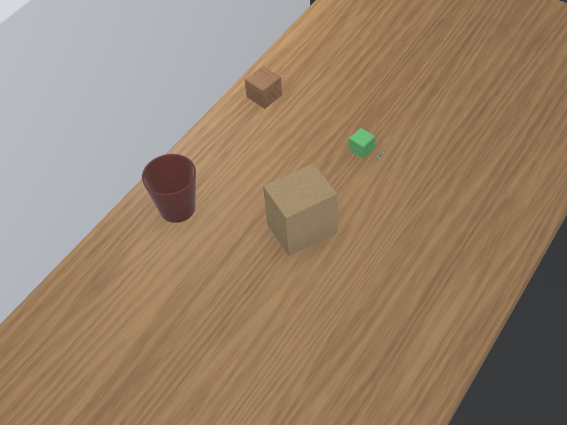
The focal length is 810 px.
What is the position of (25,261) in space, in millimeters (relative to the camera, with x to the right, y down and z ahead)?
(-474, 90, 1478)

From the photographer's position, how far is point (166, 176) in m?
1.297

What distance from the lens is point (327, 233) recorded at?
1254 millimetres

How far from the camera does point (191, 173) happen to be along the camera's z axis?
4.173ft

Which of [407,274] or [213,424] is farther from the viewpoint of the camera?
[407,274]

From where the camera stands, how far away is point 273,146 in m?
1.387

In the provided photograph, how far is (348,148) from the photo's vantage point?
1.368 metres

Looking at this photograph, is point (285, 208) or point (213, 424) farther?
point (285, 208)

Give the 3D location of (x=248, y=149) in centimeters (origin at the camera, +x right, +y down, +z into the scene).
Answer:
(-6.0, -10.9, 138.6)

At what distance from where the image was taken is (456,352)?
1.132 meters

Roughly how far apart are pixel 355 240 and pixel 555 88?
489 mm

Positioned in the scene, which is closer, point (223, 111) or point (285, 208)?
point (285, 208)

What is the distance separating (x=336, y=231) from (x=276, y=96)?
0.317m

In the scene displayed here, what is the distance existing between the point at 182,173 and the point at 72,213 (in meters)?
0.351

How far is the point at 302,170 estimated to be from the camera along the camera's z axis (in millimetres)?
1220

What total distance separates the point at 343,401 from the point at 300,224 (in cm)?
26.6

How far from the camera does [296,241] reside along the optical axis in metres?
1.225
